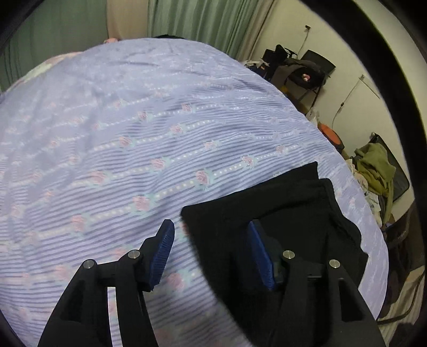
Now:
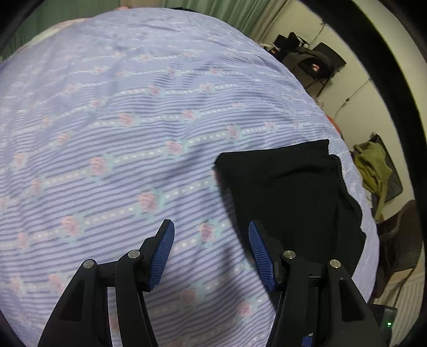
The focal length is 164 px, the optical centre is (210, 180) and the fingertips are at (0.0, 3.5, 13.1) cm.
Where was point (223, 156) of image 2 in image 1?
[186, 209]
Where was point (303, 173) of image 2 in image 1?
[288, 208]
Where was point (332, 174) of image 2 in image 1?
[323, 203]
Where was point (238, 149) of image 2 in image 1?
[207, 196]
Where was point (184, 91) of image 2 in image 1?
[154, 138]
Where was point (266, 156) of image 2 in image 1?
[239, 199]
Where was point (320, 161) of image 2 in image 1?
[306, 192]
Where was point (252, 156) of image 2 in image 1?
[222, 203]
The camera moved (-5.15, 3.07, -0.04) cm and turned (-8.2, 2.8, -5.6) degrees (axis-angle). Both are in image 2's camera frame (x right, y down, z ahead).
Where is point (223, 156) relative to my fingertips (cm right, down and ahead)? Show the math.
In image 1: (186, 209)
Lens distortion: small
Corrected for the turn = (186, 209) rotated by (8.2, -2.8, 5.6) degrees = (177, 183)
Disparity in x = 177 − 223 = -46 px
Pixels from centre = 177 − 210 = -33 px
Depth = (focal length × move right − pixels from centre × move ahead) / disparity = (164 × (-5.15) − (-33) × (-0.04)) / (-46) = (-844.6 − 1.32) / (-46) = -845.92 / (-46) = 18.4 cm
Right of the camera = (x − centre x) × depth / focal length = (223 − 210) × 18.4 / 164 = 1.5 cm
Down from the camera = (y − centre y) × depth / focal length = (156 − 180) × 18.4 / 164 = -2.7 cm
Offset = (right, down, depth) − fingertips = (1.5, -2.7, 18.4) − (0.0, 3.5, 13.1) = (1.5, -6.2, 5.3) cm
Between the fingers? no
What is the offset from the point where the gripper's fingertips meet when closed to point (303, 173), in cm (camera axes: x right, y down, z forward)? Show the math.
In image 1: (288, 208)
Lens distortion: too large to triangulate
Estimated depth ≈ 21.9 cm
Right of the camera ≈ 14.2 cm
Down from the camera ≈ -1.1 cm
Offset = (right, down, depth) − fingertips = (14.2, -1.1, 21.9) − (0.0, 3.5, 13.1) = (14.2, -4.6, 8.8) cm
Between the fingers? no
